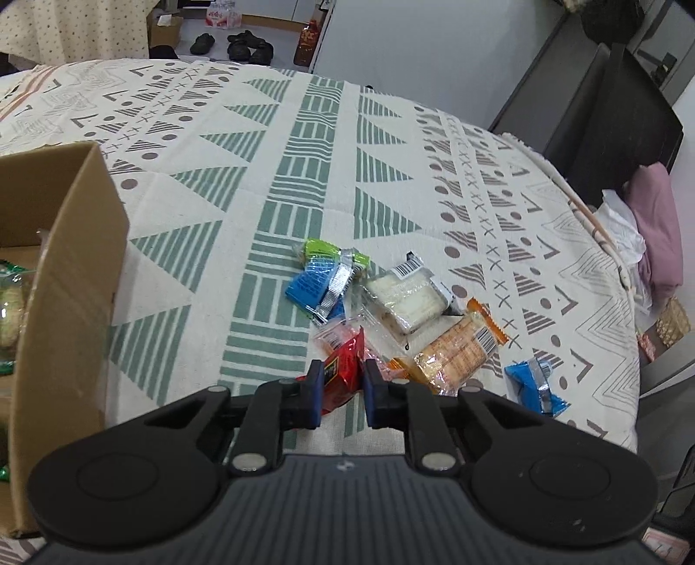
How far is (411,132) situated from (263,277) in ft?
1.045

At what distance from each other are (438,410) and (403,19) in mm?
1450

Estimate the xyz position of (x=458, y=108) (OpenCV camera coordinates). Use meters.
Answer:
(0.536, -0.861, 1.290)

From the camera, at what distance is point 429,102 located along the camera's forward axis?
1285 millimetres

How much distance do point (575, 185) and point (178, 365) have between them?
26.38 inches

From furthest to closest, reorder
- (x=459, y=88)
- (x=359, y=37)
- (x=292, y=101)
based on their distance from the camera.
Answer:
(x=459, y=88), (x=359, y=37), (x=292, y=101)

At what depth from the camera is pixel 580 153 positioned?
0.458 metres

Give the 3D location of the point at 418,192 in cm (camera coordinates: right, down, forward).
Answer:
(8.1, -10.7, 33.7)

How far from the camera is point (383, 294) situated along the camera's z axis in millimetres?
229

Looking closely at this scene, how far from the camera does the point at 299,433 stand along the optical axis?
17.6 cm

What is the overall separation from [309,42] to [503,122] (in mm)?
1051

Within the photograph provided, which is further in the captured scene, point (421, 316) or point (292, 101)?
point (292, 101)

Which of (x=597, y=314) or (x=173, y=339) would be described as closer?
(x=173, y=339)

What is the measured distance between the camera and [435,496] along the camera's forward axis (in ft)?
0.162

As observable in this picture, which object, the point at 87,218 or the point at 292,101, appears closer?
the point at 87,218

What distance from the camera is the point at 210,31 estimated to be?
4.868 feet

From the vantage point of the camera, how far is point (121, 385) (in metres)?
0.156

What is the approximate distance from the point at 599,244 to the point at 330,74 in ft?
4.337

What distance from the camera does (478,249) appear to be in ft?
1.044

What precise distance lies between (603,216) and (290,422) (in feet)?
2.085

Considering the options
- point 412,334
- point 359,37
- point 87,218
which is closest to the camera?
point 87,218

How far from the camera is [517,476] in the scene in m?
0.050

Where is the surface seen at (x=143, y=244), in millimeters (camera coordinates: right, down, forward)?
(-153, -35, 210)
